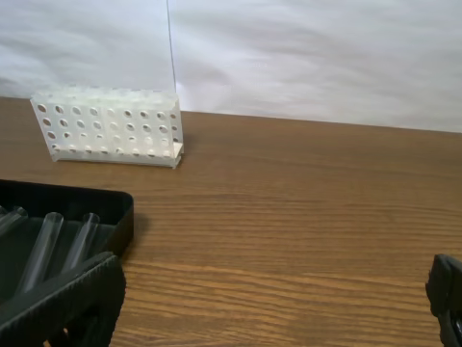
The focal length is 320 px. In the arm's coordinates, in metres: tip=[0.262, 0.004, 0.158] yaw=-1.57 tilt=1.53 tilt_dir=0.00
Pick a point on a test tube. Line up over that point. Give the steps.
Test tube: at (39, 256)
Spot straight below the gripper: below the picture
Offset right in the picture ≈ -0.219 m
Offset up in the picture ≈ 0.146 m
Picture right, in the arm's axes = (cos(yaw), sin(yaw)) = (cos(-1.57), sin(-1.57)) = (0.001, -1.000)
Picture up, in the arm's axes = (-sin(yaw), cos(yaw)) = (1.000, 0.001)
Move = offset right × picture right + offset up × picture up = -0.219 × (0.001, -1.000) + 0.146 × (1.000, 0.001) = (0.146, 0.219) m
Goal = tip + move = (0.262, 0.004) + (0.146, 0.219) = (0.408, 0.223) m
Length of the move = √(0.146² + 0.219²) = 0.263 m
Lined up before the move (within 0.02 m)? 0.263 ≥ 0.02, so no
